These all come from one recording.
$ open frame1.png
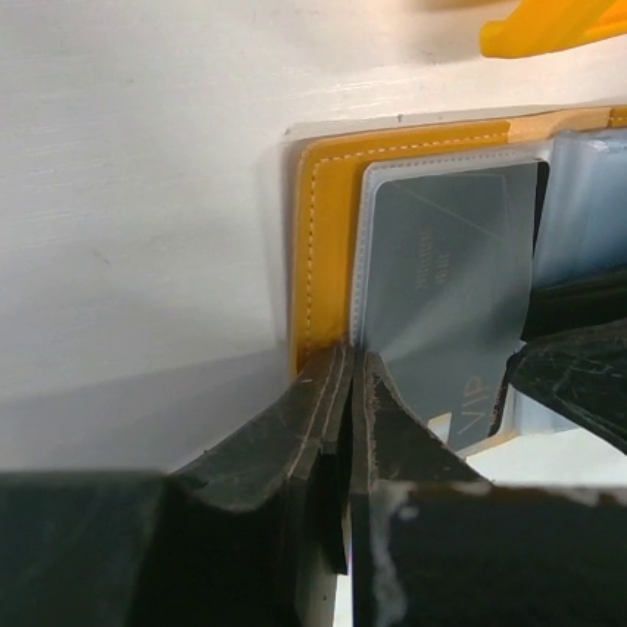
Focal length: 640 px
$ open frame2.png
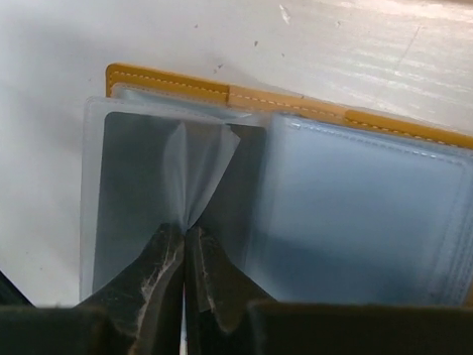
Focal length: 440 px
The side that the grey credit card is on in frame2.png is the left.
